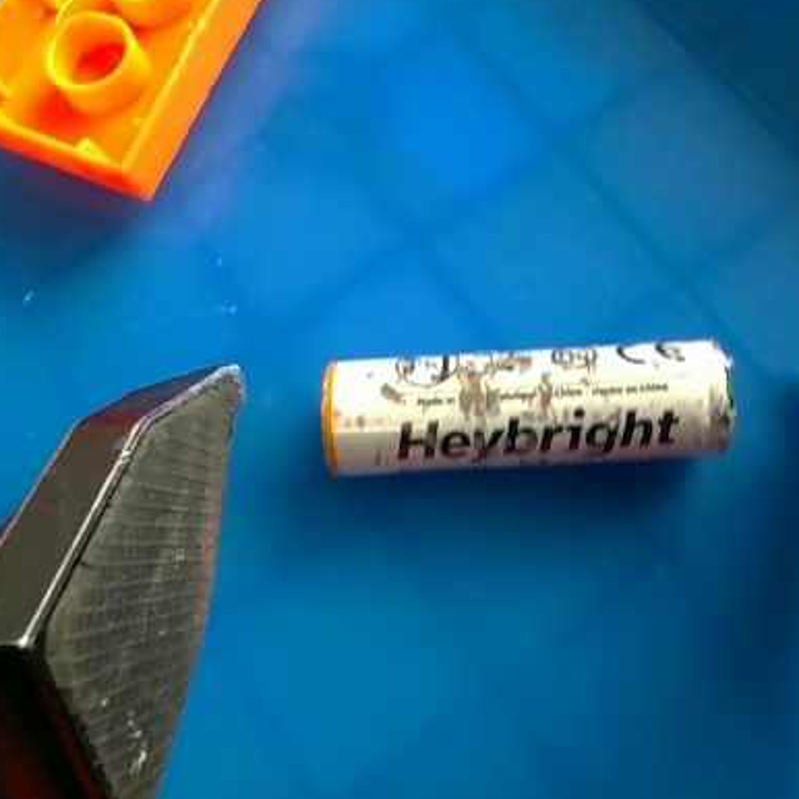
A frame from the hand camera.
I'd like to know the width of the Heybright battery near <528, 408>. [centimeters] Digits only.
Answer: 1.3
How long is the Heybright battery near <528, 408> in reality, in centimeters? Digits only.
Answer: 4.6
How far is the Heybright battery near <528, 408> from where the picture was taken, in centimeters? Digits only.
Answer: 9.0
